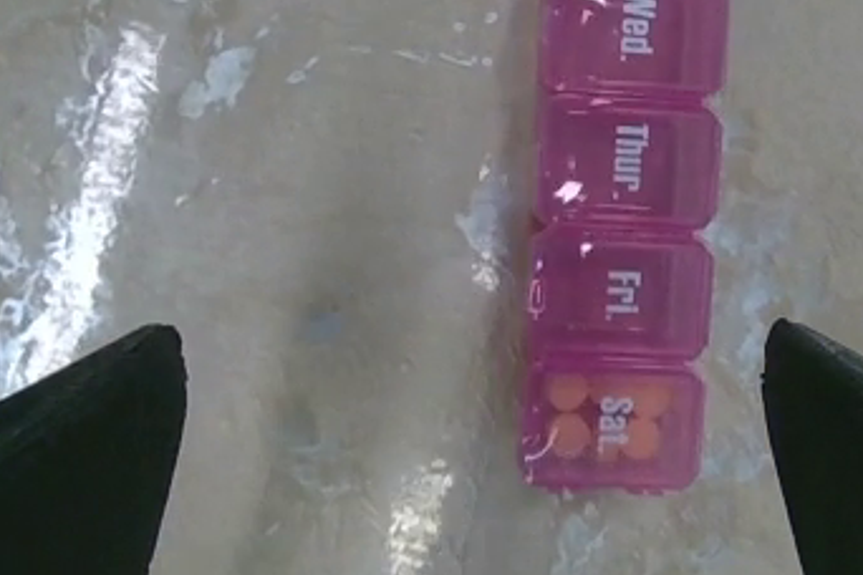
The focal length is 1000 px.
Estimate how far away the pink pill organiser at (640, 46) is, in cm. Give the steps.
Real size ≈ 4.1 cm
Endpoints: (540, 41), (729, 52)
Size in the image = √((729 − 540)² + (52 − 41)²) = 189 px
Depth = focal length × real size ÷ size in the image = 1000 × 4.1 ÷ 189 = 21.7 cm
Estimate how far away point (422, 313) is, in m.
0.23
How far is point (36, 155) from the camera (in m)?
0.22
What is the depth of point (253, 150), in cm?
22.3
